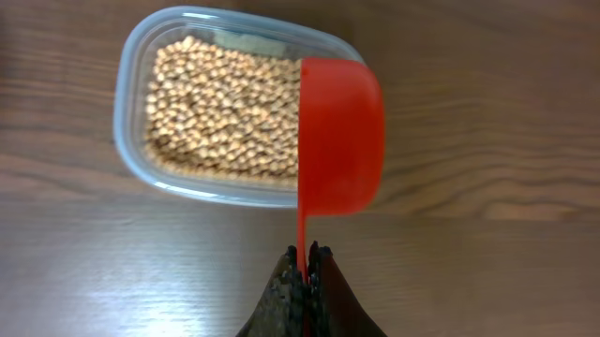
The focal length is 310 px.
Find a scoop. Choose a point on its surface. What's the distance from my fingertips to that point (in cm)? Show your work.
Where the fingertips would meet: at (296, 278), depth ≈ 9.5 cm
Scoop: at (340, 112), depth ≈ 10.0 cm
Ahead = object depth - fingertip depth = 10.0 - 9.5 = 0.5 cm
Right of the fingertips ≈ 1.5 cm
Down from the fingertips ≈ -5.3 cm
Straight-line distance = √(ahead² + right² + down²) = √(0.5² + 1.5² + (-5.3)²) = 5.5 cm
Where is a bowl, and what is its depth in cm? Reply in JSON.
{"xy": [248, 33], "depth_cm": 19.8}
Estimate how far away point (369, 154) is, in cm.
10.2
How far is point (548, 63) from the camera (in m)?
0.32
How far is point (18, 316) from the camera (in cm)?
24.4
